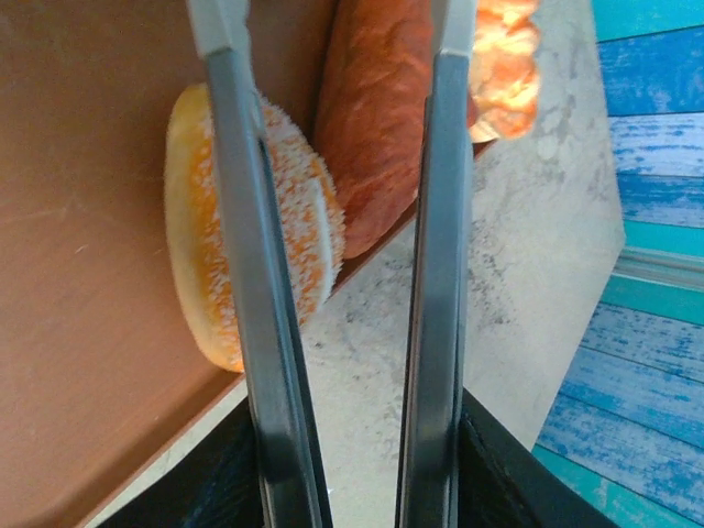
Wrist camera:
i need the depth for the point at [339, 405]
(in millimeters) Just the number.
266

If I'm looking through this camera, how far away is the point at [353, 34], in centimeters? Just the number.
18.1

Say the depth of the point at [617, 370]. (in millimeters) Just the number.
596

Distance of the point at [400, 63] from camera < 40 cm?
Yes.

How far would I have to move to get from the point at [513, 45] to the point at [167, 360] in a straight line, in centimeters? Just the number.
23.4

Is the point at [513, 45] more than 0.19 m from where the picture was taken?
Yes.

